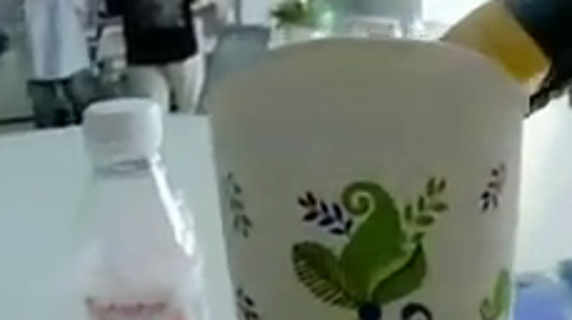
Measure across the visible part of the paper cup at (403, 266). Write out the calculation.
Real span ~ 4.9 cm
Opposite edges: (228, 261), (510, 270)
Apparent span = sqrt((510 - 228)**2 + (270 - 261)**2) = 282 px
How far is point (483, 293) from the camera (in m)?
0.09
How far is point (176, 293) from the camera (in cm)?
19.7
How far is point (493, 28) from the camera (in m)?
0.13
